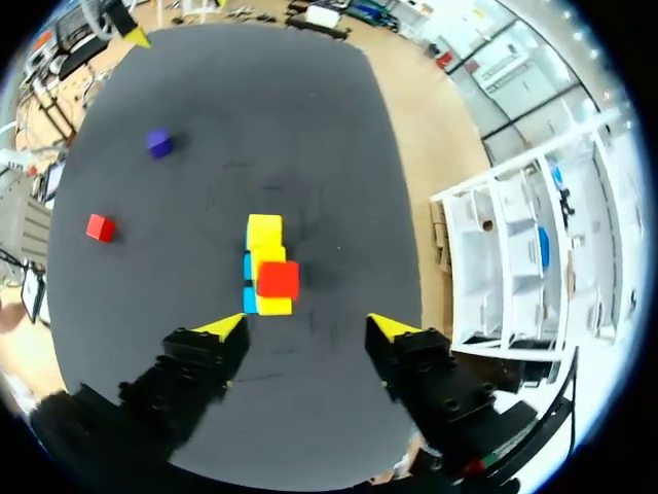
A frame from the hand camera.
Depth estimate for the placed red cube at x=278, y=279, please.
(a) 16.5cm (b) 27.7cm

(a)

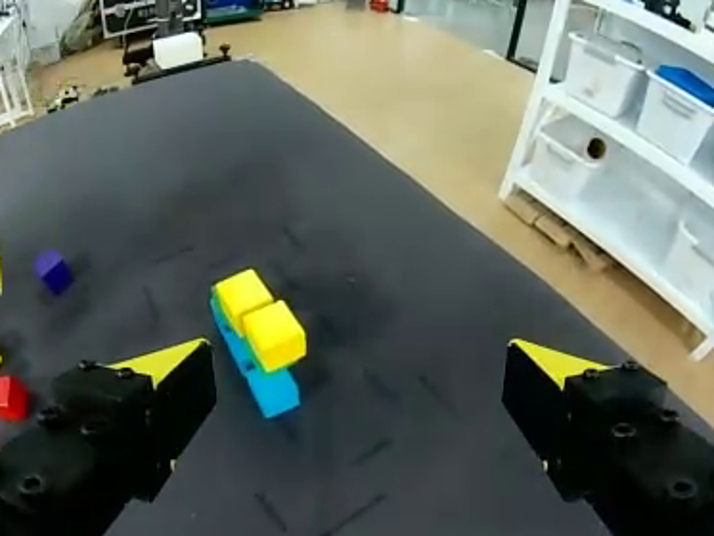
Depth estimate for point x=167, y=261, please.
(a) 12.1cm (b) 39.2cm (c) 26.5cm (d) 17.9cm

(b)

